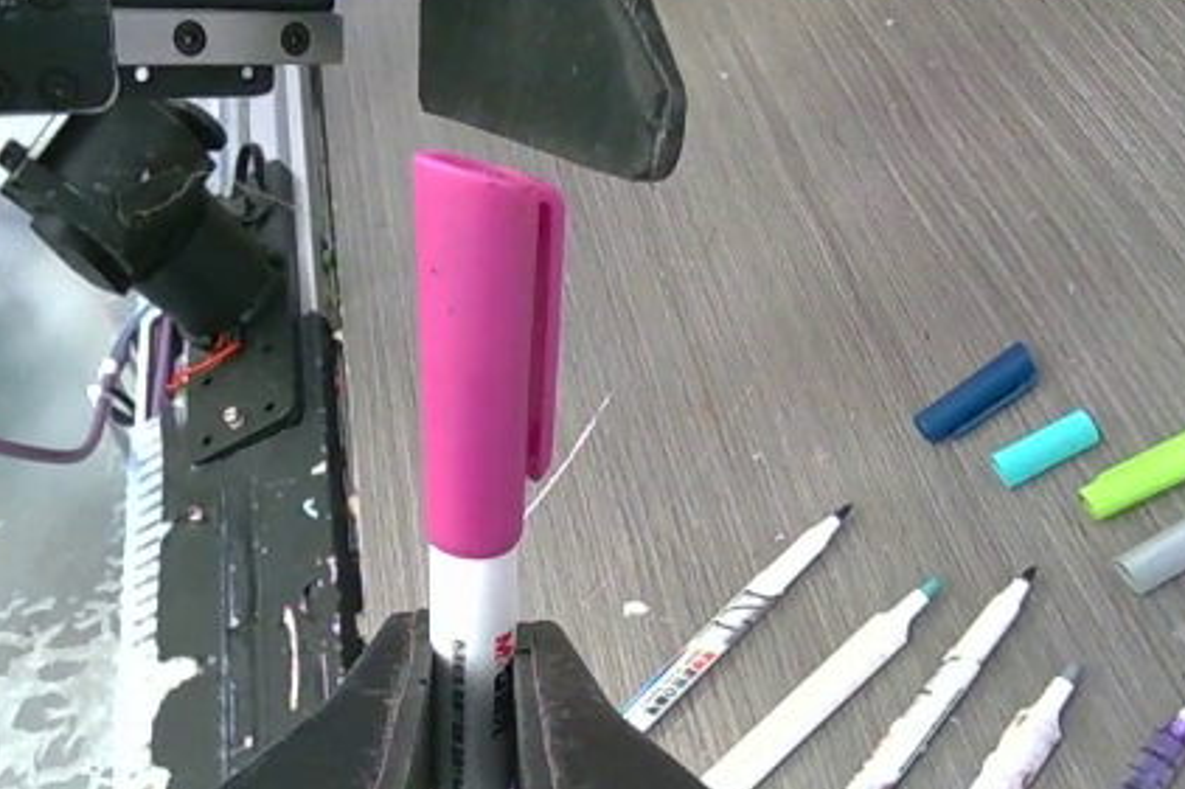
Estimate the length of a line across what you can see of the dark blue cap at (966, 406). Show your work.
Actual span: about 4.1 cm
Edge pixels: (924, 437), (1031, 360)
Apparent span = sqrt((1031 - 924)^2 + (437 - 360)^2) = 132 px
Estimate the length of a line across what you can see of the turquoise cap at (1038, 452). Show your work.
Actual span: about 3.2 cm
Edge pixels: (997, 474), (1094, 423)
Apparent span = sqrt((1094 - 997)^2 + (474 - 423)^2) = 110 px
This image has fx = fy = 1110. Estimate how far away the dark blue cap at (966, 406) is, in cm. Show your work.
Distance = focal length * actual span / apparent span = 1110 * 4.1 / 132 = 34.5 cm
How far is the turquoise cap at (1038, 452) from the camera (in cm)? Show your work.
Distance = focal length * actual span / apparent span = 1110 * 3.2 / 110 = 32.3 cm
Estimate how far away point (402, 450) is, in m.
0.497
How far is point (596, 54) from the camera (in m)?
0.156
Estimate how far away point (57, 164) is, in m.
0.479
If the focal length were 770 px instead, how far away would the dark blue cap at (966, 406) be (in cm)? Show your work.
Distance = focal length * actual span / apparent span = 770 * 4.1 / 132 = 23.9 cm
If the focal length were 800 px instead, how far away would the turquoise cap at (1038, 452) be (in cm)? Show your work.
Distance = focal length * actual span / apparent span = 800 * 3.2 / 110 = 23.3 cm
